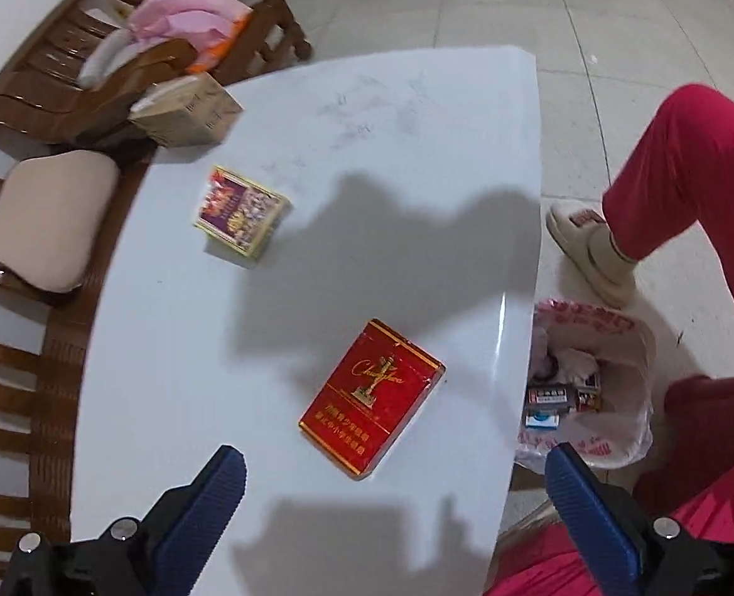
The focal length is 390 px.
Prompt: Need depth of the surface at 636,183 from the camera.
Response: Roughly 0.451 metres

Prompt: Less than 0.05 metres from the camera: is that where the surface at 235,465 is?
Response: No

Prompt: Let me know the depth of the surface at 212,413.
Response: Roughly 0.287 metres

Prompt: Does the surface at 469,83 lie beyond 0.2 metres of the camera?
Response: Yes

